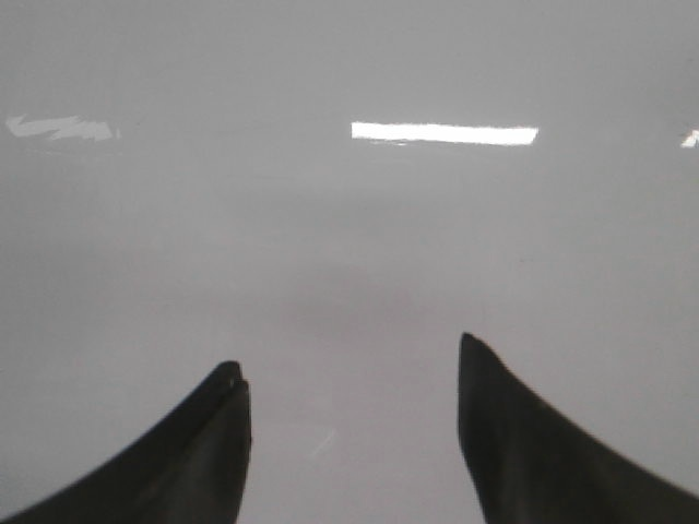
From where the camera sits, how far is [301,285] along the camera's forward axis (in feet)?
1.28

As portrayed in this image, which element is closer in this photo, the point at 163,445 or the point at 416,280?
the point at 163,445

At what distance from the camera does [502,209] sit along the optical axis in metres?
0.37

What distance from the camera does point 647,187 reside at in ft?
1.18

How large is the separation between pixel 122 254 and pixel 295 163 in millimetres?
145

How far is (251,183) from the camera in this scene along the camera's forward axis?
1.261 ft

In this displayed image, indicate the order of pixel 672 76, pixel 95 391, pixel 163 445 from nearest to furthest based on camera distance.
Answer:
pixel 163 445, pixel 672 76, pixel 95 391

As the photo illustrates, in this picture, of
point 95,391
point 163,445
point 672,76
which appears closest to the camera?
point 163,445

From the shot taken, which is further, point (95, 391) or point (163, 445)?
point (95, 391)

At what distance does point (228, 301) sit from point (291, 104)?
0.15 metres

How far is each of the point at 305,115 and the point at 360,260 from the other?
109 millimetres

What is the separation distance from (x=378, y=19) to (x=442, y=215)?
0.458 ft

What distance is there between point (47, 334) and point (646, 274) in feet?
1.42

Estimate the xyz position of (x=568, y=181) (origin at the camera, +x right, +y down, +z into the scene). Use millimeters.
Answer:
(149, -45, 363)

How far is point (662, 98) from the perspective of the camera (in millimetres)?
352

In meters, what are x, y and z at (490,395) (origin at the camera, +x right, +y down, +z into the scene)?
(0.025, 0.026, 0.094)

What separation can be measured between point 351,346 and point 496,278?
0.373ft

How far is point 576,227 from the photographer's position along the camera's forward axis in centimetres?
36.5

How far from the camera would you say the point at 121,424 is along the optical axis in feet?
1.37

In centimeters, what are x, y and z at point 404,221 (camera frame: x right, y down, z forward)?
(4.1, -2.0, 37.7)

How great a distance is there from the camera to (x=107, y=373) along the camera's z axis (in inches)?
16.25

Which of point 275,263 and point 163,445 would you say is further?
point 275,263

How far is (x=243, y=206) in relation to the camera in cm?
38.7
